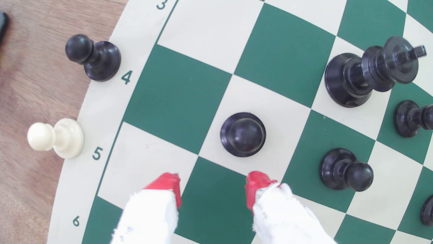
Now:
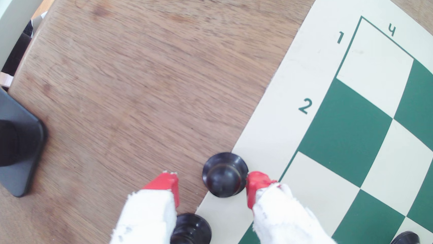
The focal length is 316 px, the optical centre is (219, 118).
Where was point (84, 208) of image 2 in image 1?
[27, 68]
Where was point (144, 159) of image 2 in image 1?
[73, 11]
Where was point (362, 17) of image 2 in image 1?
out of view
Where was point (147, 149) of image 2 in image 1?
[75, 3]
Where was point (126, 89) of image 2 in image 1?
out of view
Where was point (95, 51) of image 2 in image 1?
out of view
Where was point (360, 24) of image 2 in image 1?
out of view
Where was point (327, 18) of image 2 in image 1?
out of view
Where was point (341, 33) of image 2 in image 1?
out of view
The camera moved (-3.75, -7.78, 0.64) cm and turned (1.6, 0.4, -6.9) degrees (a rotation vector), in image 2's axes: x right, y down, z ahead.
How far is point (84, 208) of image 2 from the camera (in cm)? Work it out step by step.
Same point in image 1: (27, 68)
Lens distortion: too large to triangulate
Depth by eye ≈ 13.0 cm
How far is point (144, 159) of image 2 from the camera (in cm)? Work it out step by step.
Same point in image 1: (73, 11)
Lens distortion: too large to triangulate
Depth by eye ≈ 13.1 cm
